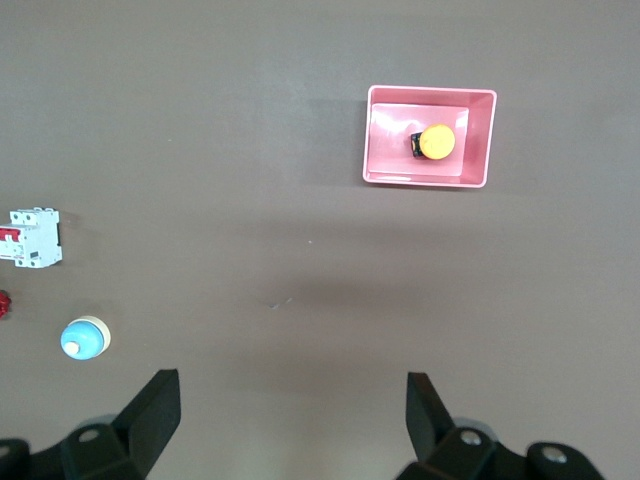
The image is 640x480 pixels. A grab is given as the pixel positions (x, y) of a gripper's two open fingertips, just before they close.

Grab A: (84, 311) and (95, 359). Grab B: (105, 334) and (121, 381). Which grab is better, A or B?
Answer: A

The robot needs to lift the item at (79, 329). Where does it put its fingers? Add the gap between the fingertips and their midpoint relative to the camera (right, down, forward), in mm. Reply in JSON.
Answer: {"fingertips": [[71, 314], [106, 356]], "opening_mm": 81, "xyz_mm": [-350, 141, 574]}

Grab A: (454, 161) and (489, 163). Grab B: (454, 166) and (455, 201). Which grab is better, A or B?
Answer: B

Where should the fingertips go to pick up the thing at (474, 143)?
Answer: [[432, 117], [440, 73]]

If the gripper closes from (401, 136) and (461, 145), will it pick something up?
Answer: Yes

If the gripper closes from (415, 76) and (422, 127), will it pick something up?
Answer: No

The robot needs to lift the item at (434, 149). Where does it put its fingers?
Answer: [[427, 118], [435, 167]]

